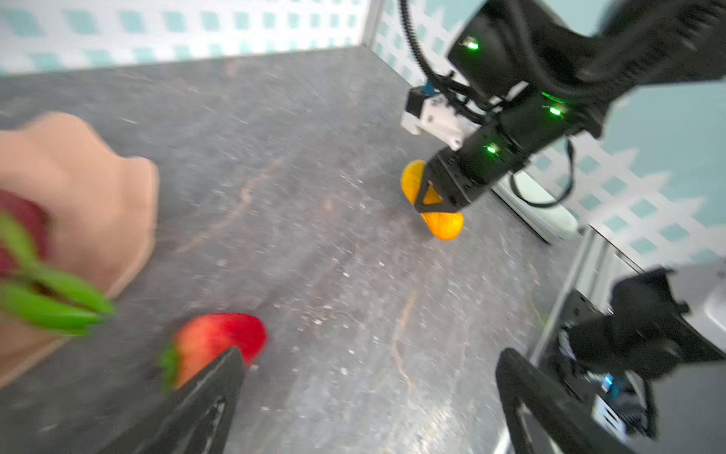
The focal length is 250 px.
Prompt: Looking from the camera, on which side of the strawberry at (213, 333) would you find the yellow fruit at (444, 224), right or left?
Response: right

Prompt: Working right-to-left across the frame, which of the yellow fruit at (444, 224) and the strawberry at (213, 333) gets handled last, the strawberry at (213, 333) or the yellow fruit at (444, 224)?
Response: the strawberry

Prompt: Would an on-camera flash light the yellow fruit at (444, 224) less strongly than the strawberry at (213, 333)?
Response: yes

